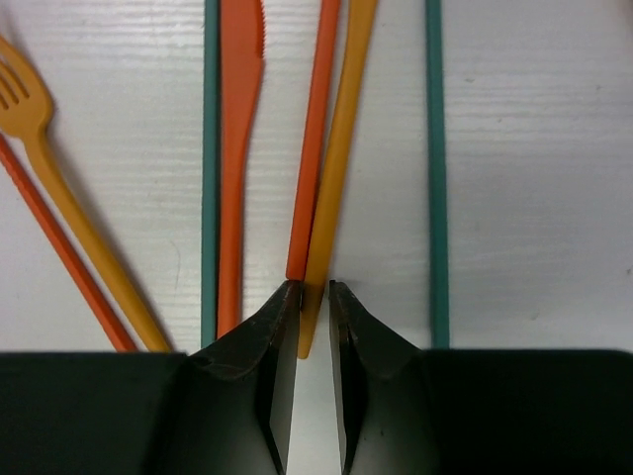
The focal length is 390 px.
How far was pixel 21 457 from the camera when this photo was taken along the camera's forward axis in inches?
1.14

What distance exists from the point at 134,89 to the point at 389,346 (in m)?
0.120

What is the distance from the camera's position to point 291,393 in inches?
4.56

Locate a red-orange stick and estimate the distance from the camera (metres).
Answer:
(315, 148), 0.133 metres

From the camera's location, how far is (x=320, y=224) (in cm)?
13.9

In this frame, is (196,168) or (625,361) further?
(196,168)

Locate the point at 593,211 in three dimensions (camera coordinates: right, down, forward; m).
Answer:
(0.097, -0.009, 0.134)

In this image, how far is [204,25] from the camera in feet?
0.414

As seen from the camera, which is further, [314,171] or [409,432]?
[314,171]

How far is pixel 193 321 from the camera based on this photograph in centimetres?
16.0

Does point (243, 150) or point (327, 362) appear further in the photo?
point (327, 362)

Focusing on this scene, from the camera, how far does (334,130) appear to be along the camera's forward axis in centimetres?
13.1

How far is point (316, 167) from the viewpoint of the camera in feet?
0.444

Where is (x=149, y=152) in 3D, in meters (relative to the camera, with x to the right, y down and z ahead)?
(-0.059, -0.030, 0.140)

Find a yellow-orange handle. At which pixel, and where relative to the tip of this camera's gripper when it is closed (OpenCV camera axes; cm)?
[336,148], offset (0.8, -5.0, -1.8)

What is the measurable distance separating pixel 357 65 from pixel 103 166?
98 millimetres

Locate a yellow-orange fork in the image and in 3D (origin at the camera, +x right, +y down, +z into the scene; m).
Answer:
(40, 129), at (-0.098, -0.038, 0.138)

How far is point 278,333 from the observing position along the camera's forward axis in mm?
92

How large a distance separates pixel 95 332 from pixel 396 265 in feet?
0.424

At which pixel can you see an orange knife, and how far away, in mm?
(240, 119), 133 mm

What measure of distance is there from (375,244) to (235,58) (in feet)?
0.262
